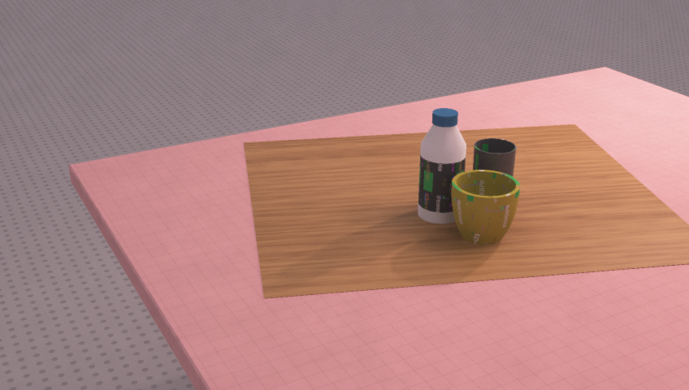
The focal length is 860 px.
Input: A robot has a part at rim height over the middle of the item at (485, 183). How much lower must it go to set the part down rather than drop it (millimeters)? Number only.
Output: 62
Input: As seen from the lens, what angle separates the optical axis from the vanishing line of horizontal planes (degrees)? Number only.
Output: 25
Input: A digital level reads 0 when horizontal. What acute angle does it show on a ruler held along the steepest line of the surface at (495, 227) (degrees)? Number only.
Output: 76
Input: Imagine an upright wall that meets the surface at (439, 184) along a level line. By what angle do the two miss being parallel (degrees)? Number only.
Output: 0
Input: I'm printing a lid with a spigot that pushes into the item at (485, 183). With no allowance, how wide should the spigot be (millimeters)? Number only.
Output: 68
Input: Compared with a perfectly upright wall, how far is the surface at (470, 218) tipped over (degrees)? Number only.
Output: 9
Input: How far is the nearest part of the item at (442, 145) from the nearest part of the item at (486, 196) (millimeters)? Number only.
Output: 5
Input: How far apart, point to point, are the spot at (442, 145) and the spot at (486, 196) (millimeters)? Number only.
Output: 87
